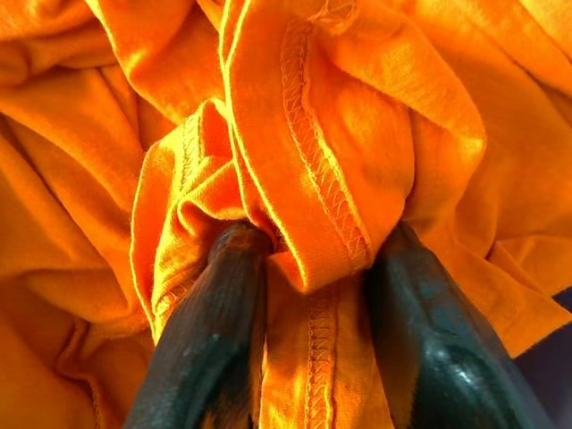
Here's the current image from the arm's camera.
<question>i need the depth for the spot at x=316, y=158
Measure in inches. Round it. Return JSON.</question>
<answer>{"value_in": 3}</answer>
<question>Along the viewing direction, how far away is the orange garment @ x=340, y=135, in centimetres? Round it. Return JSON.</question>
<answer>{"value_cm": 7}</answer>
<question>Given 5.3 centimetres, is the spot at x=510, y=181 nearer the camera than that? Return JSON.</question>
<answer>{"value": false}</answer>
